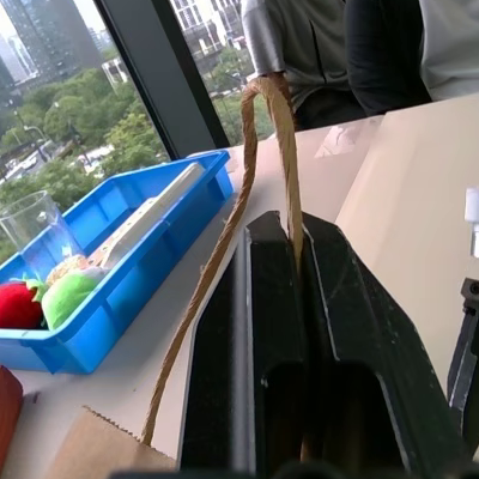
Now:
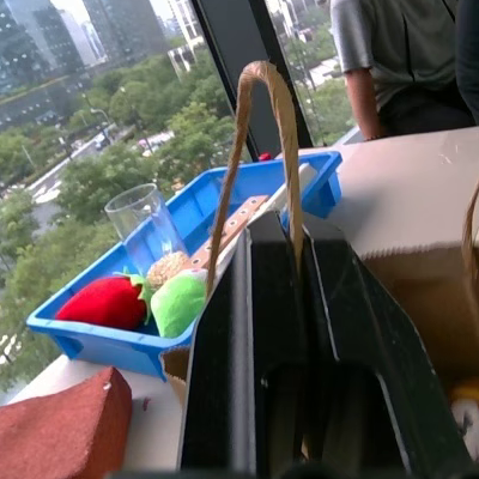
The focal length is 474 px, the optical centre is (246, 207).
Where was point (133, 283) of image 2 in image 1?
[29, 287]
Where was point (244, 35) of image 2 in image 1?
[156, 45]
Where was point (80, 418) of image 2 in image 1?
out of view
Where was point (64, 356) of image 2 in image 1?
out of view
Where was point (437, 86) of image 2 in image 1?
[347, 86]
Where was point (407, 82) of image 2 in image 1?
[320, 83]
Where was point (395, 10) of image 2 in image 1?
[302, 16]
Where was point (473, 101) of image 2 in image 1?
[364, 98]
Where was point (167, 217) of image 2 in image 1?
[64, 222]
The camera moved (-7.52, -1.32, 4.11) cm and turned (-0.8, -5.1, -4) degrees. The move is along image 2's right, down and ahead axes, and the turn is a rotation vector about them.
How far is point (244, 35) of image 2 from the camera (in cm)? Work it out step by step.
In image 1: (156, 45)
Lens distortion: small
Corrected for the turn = (156, 45) rotated by (0.8, 5.1, 4) degrees = (210, 35)
Disparity in x = 210 - 244 = -34 px
Pixels from centre = 210 - 246 = -36 px
Depth = (focal length × move right - pixels from centre × move ahead) / disparity = (474 × (-7.52) - (-36) × 4.11) / (-34) = (-3564.48 - (-147.96)) / (-34) = -3416.52 / (-34) = 100.5 cm
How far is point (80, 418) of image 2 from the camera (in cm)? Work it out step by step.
In image 1: out of view, so can't triangulate
Estimated depth ≈ 33.4 cm
